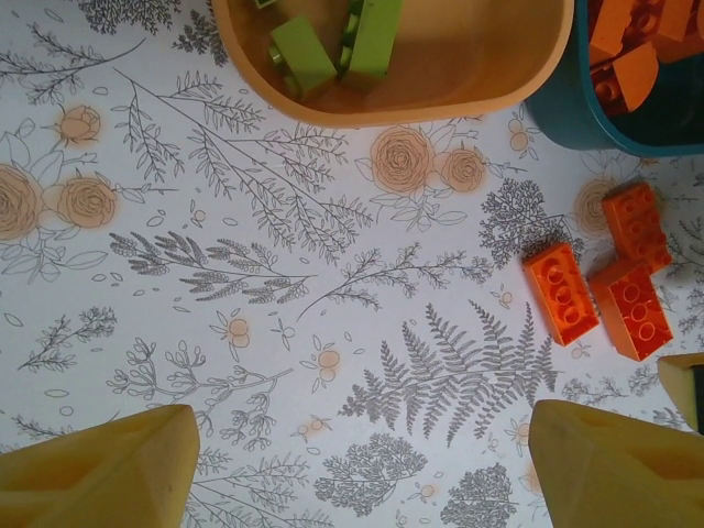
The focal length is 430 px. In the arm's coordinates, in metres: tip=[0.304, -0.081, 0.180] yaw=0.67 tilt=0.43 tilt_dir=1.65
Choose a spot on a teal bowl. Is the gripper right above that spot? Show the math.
Teal bowl: at (584, 127)
Where the gripper would land: (292, 296)
Offset right in the picture: about 0.151 m
Offset up in the picture: about 0.092 m
Picture right, in the arm's axes = (cos(yaw), sin(yaw)) = (cos(0.67), sin(0.67)) = (0.784, 0.621)
Picture up, in the arm's axes = (-sin(yaw), cos(yaw)) = (-0.621, 0.784)
Move = offset right * picture right + offset up * picture up = 0.151 * (0.784, 0.621) + 0.092 * (-0.621, 0.784) = (0.061, 0.166) m
Target = tip + move = (0.304, -0.081) + (0.061, 0.166) = (0.365, 0.085) m
Length of the move = sqrt(0.061^2 + 0.166^2) = 0.177 m
Lined up (within 0.02 m)? 0.177 >= 0.02, so no
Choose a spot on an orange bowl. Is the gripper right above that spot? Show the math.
Orange bowl: at (472, 54)
Where the gripper would land: (292, 296)
Offset right in the picture: about 0.109 m
Offset up in the picture: about 0.142 m
Picture right, in the arm's axes = (cos(yaw), sin(yaw)) = (cos(0.67), sin(0.67)) = (0.784, 0.621)
Picture up, in the arm's axes = (-sin(yaw), cos(yaw)) = (-0.621, 0.784)
Move = offset right * picture right + offset up * picture up = 0.109 * (0.784, 0.621) + 0.142 * (-0.621, 0.784) = (-0.003, 0.179) m
Target = tip + move = (0.304, -0.081) + (-0.003, 0.179) = (0.301, 0.098) m
Length of the move = sqrt((-0.003)^2 + 0.179^2) = 0.179 m
Lined up (within 0.02 m)? 0.179 >= 0.02, so no
